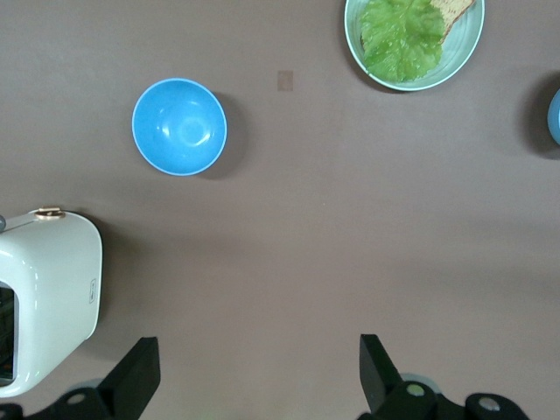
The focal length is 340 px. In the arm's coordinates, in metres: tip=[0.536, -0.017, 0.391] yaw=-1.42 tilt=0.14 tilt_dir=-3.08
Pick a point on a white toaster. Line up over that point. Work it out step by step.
White toaster: at (43, 302)
Where the gripper would land: (278, 196)
Offset right in the image ≈ -0.305 m
Offset up in the image ≈ -0.104 m
Image right, in the arm's axes = (cos(yaw), sin(yaw)) = (cos(-1.42), sin(-1.42)) = (0.150, -0.989)
Image up, in the arm's axes = (-sin(yaw), cos(yaw)) = (0.989, 0.150)
Move = offset right * image right + offset up * image up = -0.305 * (0.150, -0.989) + (-0.104) * (0.989, 0.150) = (-0.149, 0.286) m
New position = tip + move = (0.536, -0.017) + (-0.149, 0.286) = (0.387, 0.269) m
Length of the move = sqrt((-0.149)^2 + 0.286^2) = 0.322 m
Lined up already (within 0.02 m)? 0.322 >= 0.02, so no
